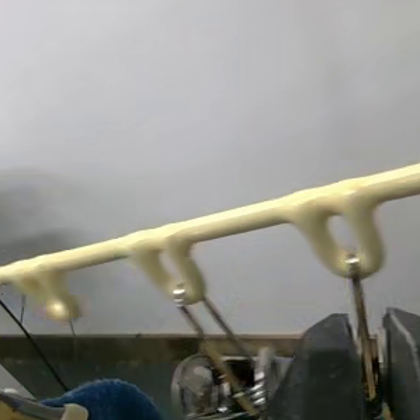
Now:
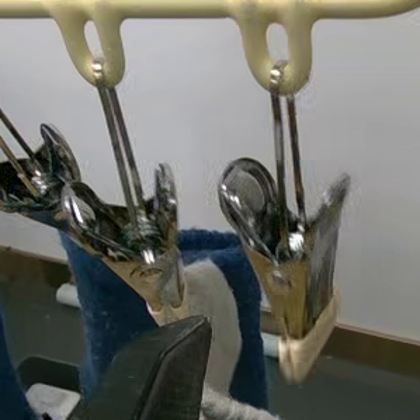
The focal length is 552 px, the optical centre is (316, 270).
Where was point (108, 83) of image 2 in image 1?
moved
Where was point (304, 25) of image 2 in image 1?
moved
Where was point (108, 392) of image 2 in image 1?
on the gripper
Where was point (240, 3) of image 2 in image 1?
moved
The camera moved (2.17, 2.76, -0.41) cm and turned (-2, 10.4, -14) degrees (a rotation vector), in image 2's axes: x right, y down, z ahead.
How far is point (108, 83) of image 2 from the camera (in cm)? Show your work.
Match in image 1: it moved, so can't triangulate
Depth ~ 20.6 cm
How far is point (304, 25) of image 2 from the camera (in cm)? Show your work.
Match in image 1: it moved, so can't triangulate
Depth ~ 16.7 cm
